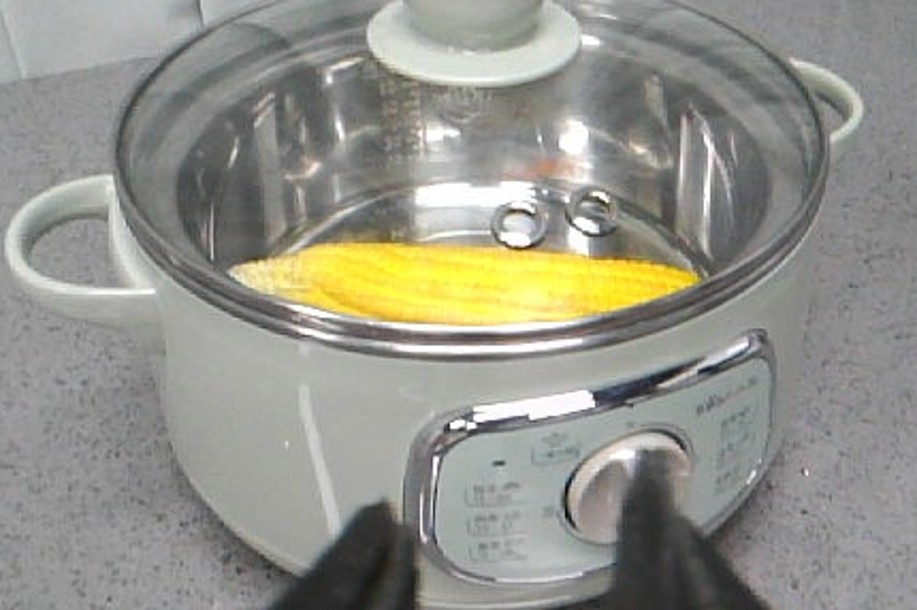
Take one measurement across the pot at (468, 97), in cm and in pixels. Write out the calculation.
Actual size ≈ 23.9 cm
Opposite edges: (119, 128), (784, 416)
Size in the image = √((784 − 119)² + (416 − 128)²) = 725 px
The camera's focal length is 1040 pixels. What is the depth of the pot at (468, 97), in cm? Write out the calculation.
Distance from the camera = focal length × actual size ÷ size in the image = 1040 × 23.9 ÷ 725 = 34.3 cm
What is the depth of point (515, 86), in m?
0.32
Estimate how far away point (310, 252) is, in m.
0.37
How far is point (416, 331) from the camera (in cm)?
27.3
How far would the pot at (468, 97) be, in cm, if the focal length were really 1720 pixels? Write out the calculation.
Distance from the camera = focal length × actual size ÷ size in the image = 1720 × 23.9 ÷ 725 = 56.7 cm
